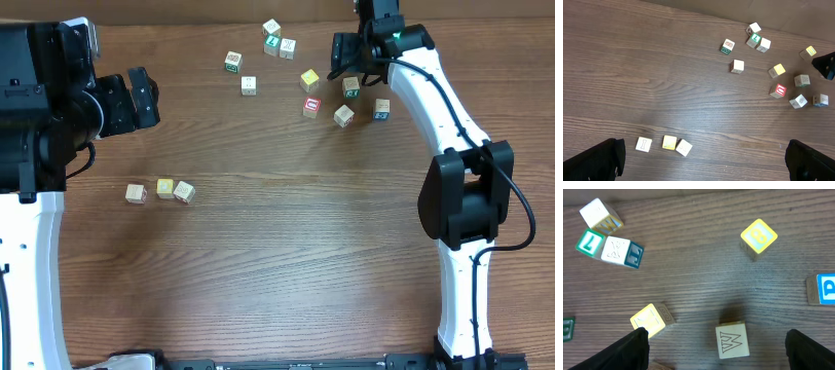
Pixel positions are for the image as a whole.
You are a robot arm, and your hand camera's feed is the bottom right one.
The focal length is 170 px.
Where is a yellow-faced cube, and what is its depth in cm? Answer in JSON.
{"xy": [650, 319], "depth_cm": 17.4}
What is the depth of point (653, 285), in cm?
21.4
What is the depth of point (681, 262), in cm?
21.5
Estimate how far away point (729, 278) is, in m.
0.20
